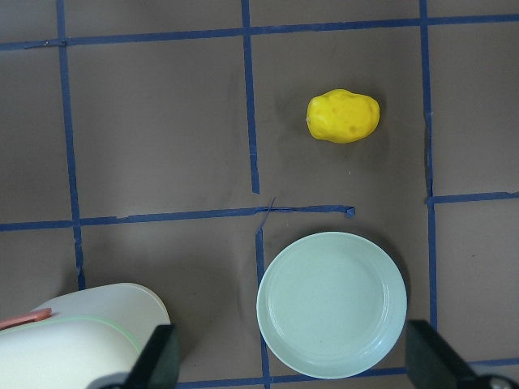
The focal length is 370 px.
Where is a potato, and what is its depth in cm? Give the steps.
Pixel: (342, 115)
Opposite edges: (306, 116), (379, 116)
Span in pixels = 379 - 306 = 73 px
Actual span ~ 9.1 cm
Depth = focal length * actual span / span in pixels = 370 * 9.1 / 73 = 46.1 cm
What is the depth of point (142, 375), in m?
0.111
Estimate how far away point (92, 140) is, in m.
0.500
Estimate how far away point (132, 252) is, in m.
0.511
